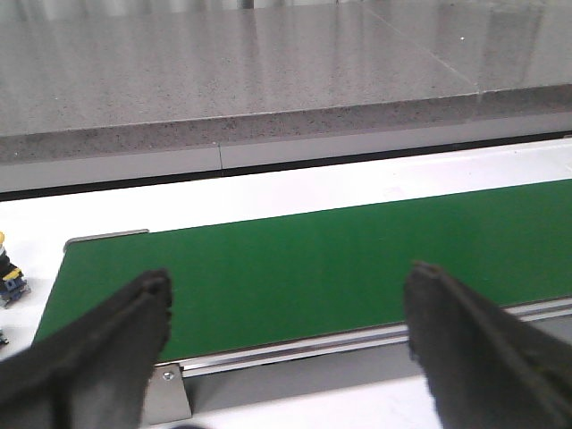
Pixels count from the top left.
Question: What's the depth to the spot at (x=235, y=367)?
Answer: roughly 12.9 inches

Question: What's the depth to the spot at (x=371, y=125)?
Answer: roughly 24.5 inches

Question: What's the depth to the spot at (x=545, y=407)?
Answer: roughly 2.5 inches

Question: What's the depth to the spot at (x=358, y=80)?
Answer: roughly 26.6 inches

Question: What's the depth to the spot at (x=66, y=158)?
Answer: roughly 23.0 inches

